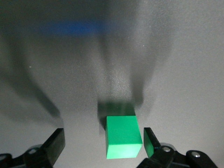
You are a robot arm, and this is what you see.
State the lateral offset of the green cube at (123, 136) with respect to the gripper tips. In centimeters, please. right 2.1 centimeters
